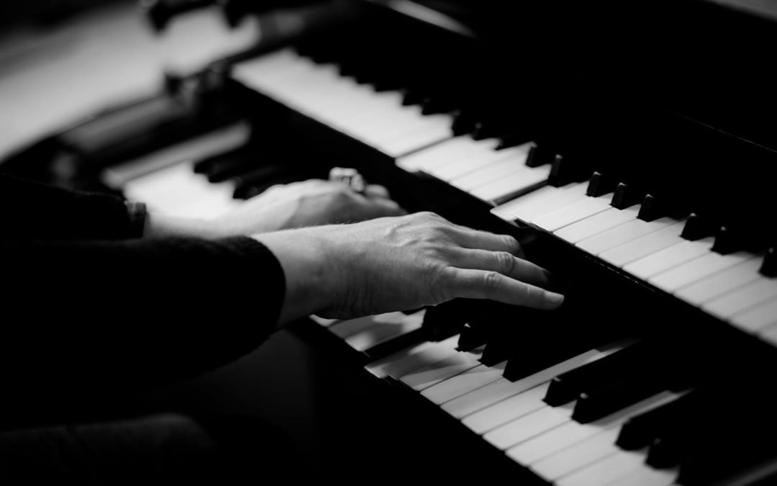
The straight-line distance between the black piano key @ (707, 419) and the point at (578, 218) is 17.5 centimetres.
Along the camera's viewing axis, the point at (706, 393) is 81.7 centimetres out.
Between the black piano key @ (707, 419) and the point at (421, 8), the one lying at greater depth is the point at (421, 8).
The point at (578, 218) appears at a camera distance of 90.1 centimetres.
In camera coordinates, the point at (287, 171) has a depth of 118.0 centimetres.
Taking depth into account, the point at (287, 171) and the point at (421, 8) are 19.0 centimetres apart.
